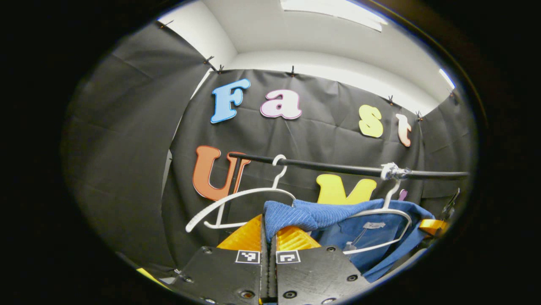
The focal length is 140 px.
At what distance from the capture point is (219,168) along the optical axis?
0.605 metres

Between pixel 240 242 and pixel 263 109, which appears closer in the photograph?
pixel 240 242

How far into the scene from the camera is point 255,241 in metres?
0.085

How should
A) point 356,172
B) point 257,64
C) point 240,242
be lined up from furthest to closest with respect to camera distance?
point 257,64 > point 356,172 > point 240,242

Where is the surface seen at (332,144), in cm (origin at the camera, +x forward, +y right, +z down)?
(58.7, 29.7, -5.7)

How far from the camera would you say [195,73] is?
61.7 centimetres

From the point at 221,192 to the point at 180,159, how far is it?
311 mm

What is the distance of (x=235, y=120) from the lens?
655mm

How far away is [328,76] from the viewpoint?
0.734 meters

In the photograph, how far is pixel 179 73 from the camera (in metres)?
0.512

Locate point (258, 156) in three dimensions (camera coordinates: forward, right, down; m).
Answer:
(0.325, -0.025, 0.004)

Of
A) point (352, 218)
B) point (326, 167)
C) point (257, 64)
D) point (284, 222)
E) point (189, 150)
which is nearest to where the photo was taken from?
point (284, 222)

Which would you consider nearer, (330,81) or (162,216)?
(162,216)

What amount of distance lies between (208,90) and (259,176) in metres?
0.678

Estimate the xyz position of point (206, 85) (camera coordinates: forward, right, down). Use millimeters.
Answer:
(708, -416, -518)

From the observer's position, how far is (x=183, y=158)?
0.608m

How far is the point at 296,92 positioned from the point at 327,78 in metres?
0.322

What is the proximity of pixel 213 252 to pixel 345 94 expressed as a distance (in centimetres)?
90.5

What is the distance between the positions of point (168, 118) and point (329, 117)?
0.845m

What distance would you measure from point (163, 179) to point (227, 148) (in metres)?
0.446

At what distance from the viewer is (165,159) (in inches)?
21.80

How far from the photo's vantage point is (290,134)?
61.7 centimetres

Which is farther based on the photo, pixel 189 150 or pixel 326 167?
pixel 189 150
